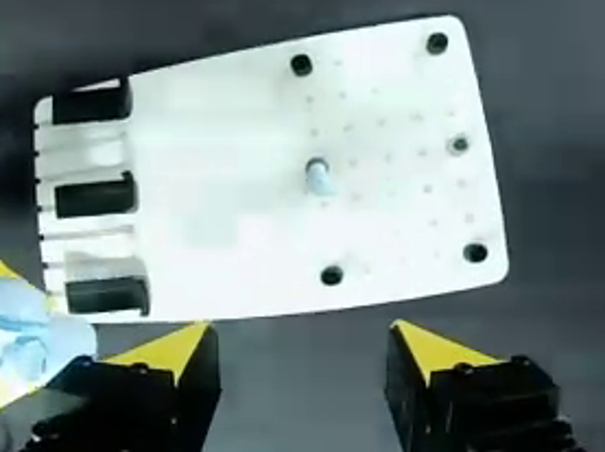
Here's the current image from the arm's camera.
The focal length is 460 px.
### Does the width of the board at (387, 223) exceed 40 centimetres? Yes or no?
No

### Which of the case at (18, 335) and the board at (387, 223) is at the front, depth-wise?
The case

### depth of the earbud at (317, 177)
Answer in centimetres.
25.5 centimetres

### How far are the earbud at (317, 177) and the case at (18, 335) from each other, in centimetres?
17.1 centimetres

